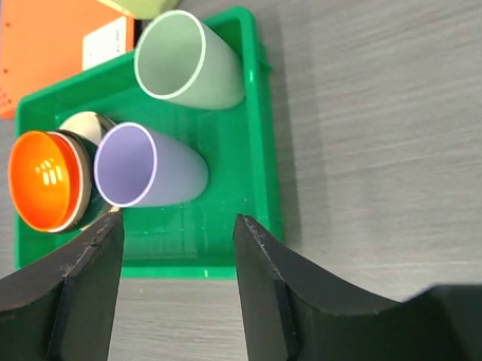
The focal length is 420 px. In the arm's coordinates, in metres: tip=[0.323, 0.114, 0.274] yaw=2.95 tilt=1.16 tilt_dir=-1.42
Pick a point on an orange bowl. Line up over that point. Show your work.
Orange bowl: pixel (42, 164)
Spot straight below the gripper: (364, 237)
Gap right in the picture ≈ -0.325 m
Gap up in the picture ≈ 0.084 m
Picture right, in the arm's axes = (cos(yaw), sin(yaw)) = (cos(2.95), sin(2.95)) = (-0.982, 0.190)
Picture up, in the arm's axes = (-sin(yaw), cos(yaw)) = (-0.190, -0.982)
Move = gap right * picture right + gap up * picture up = -0.325 * (-0.982, 0.190) + 0.084 * (-0.190, -0.982) = (0.303, -0.144) m
Target = tip + move = (0.323, 0.114) + (0.303, -0.144) = (0.626, -0.030) m
Length of the move = sqrt(0.303^2 + (-0.144)^2) = 0.335 m
Lined up already (within 0.02 m)? 0.335 >= 0.02, so no
